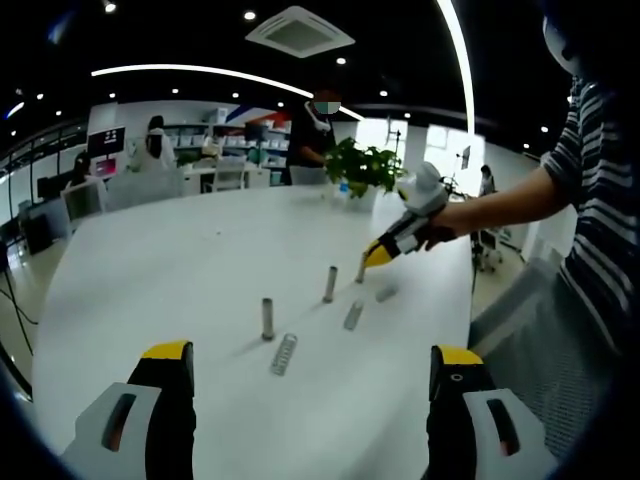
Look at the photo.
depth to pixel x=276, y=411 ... 0.15 meters
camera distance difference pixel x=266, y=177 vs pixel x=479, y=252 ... 0.73 meters
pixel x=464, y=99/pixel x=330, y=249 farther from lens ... pixel x=464, y=99
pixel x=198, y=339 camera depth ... 0.21 meters
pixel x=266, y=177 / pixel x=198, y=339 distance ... 3.30 meters
